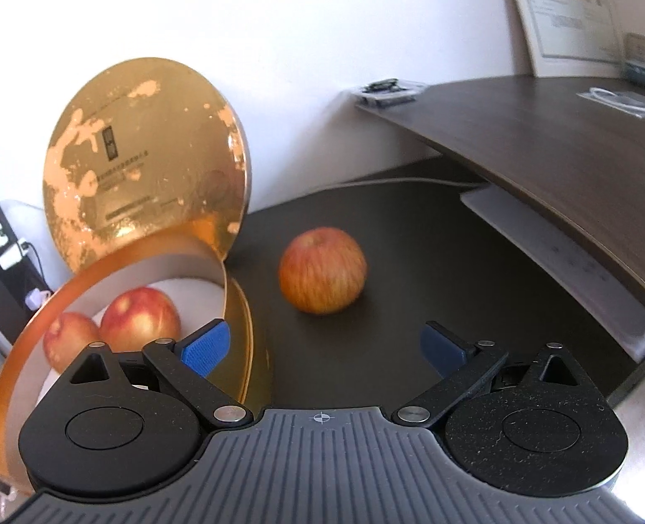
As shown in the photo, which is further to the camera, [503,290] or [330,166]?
[330,166]

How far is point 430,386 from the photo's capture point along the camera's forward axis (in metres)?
0.211

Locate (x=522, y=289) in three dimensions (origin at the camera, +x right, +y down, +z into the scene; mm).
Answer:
(188, 27, 250)

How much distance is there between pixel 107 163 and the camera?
0.348 m

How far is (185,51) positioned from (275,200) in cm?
29.7

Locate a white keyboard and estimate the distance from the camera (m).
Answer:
(561, 257), 0.256 m

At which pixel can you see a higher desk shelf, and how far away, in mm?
(548, 128), 201 mm

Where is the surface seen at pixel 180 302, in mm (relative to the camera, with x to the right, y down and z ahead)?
(-168, 48, 340)

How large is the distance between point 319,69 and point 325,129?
10.1 cm

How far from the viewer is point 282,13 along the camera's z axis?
1.145ft

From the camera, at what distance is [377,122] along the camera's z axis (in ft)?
1.549

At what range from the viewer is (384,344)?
25.3cm

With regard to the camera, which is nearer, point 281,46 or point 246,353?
point 246,353

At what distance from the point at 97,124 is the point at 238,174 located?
0.240 metres

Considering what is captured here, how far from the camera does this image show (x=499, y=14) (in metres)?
0.363

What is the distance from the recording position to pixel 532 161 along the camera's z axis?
16.4 cm

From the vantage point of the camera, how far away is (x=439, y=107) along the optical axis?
1.017 feet

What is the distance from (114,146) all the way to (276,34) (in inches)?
11.19

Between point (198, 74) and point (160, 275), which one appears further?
point (160, 275)
